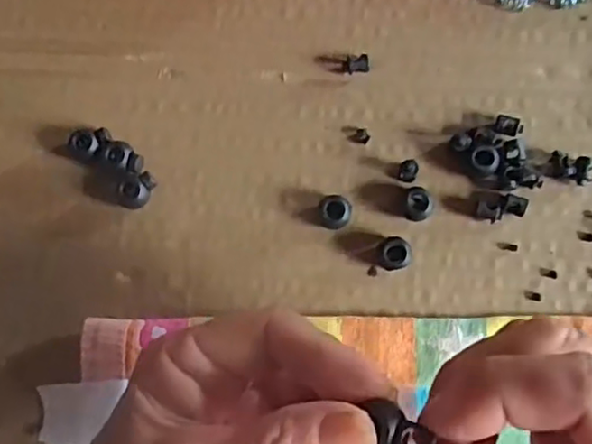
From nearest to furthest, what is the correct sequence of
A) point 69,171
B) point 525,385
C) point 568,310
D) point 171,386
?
point 525,385
point 171,386
point 568,310
point 69,171

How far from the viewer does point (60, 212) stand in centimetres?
31.0

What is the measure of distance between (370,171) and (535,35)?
0.102 m

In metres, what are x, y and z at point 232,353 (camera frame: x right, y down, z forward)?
(-0.020, 0.041, 0.203)

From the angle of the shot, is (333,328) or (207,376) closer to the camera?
(207,376)

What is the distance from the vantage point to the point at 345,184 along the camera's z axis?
0.299m

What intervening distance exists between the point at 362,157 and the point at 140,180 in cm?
10.4

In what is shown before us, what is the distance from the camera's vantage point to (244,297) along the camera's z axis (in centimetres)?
29.7

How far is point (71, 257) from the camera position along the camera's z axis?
0.309 meters

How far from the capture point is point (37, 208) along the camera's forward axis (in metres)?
0.313

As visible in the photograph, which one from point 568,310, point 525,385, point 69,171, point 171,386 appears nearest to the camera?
point 525,385

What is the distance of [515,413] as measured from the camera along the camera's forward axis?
0.513 feet

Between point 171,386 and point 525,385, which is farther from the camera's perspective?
point 171,386

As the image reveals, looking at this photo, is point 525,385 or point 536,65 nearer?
point 525,385

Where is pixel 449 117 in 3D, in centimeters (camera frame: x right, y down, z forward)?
(7.2, -4.9, 29.9)

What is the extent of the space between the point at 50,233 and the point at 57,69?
82mm

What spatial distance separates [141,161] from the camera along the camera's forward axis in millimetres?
303

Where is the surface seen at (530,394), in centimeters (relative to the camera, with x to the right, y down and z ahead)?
(5.7, 4.2, 15.5)

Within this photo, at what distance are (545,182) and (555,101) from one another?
0.039 meters

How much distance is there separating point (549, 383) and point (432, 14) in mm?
205

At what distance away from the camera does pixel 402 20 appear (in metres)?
0.306

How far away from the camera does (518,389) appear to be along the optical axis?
15.6cm

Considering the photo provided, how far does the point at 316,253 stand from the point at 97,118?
0.126 metres
